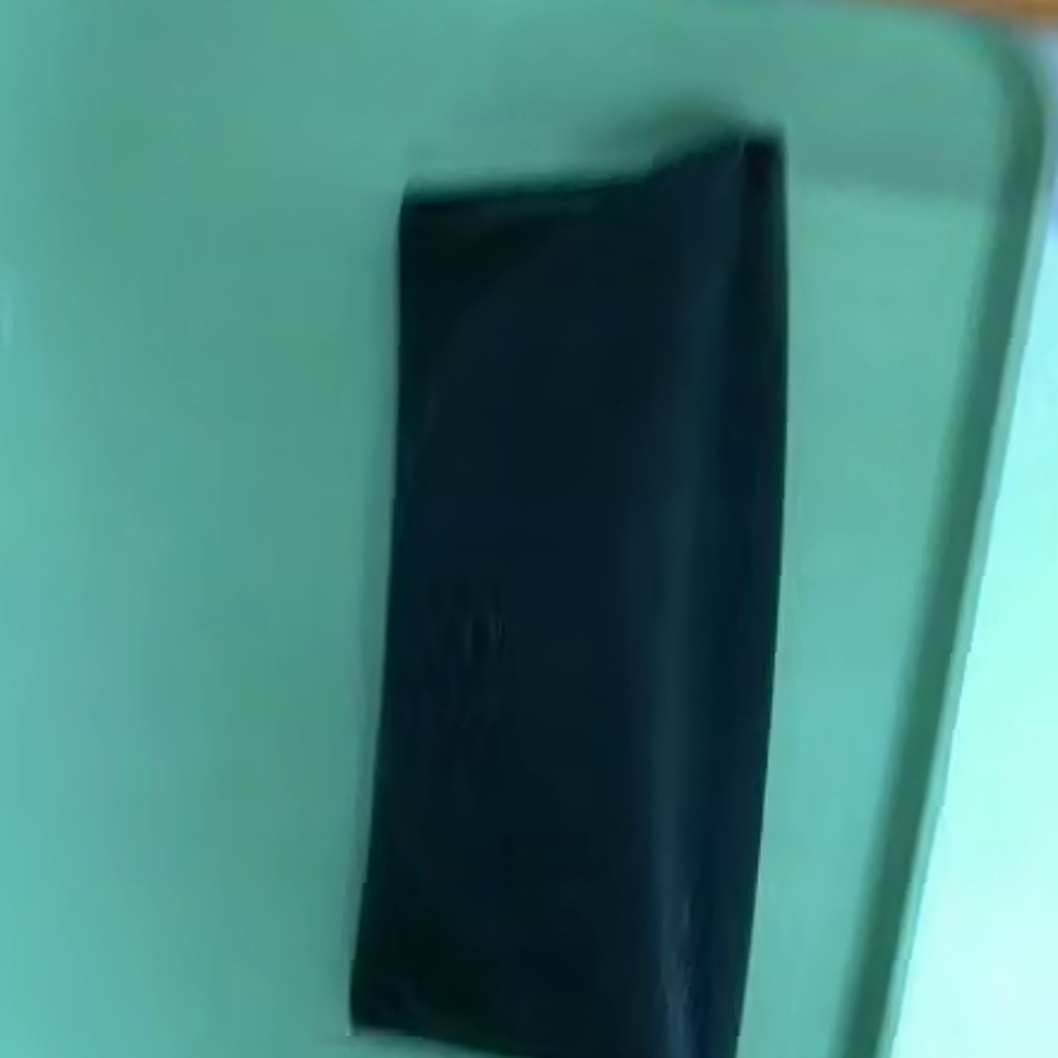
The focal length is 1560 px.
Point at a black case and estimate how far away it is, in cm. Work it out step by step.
Position in the image: (586, 545)
Endpoints: (388, 620), (773, 645)
Apparent span = sqrt((773 - 388)^2 + (645 - 620)^2) = 386 px
Real span: about 6.7 cm
Distance from the camera = focal length * real span / apparent span = 1560 * 6.7 / 386 = 27.1 cm
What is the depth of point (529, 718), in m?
0.268
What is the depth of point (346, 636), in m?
0.310
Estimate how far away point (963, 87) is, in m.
0.293
